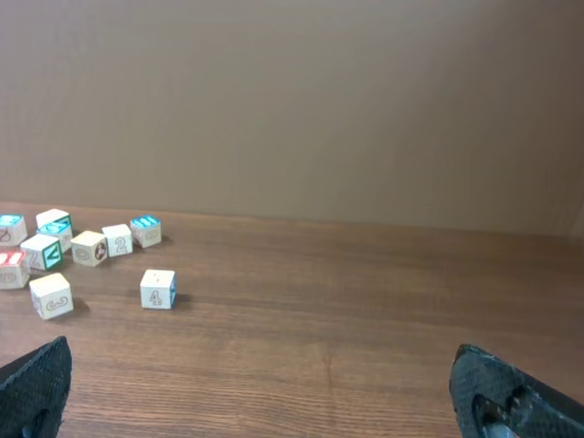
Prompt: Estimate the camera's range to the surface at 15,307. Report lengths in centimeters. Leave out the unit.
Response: 37.7

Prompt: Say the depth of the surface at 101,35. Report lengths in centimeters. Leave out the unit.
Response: 51.5

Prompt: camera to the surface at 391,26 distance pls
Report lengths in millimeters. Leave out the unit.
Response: 537

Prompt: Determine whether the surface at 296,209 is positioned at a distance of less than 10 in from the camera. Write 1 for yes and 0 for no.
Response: 0

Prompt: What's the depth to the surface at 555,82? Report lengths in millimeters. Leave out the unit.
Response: 584

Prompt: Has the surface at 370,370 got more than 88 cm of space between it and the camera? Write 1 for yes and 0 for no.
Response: 0

